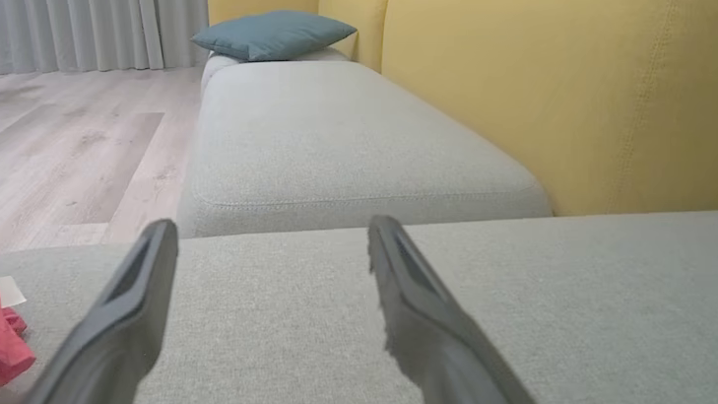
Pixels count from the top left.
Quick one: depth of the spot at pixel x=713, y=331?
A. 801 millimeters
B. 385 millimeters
B
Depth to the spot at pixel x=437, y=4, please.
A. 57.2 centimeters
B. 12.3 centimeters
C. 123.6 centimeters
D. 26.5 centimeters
C
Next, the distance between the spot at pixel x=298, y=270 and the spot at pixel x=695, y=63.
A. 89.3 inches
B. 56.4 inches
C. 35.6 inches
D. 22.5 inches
D
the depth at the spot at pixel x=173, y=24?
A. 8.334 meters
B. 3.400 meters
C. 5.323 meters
B
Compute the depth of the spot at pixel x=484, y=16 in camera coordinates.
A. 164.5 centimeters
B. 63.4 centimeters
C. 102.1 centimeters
C
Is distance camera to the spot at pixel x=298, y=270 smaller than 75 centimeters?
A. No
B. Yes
B
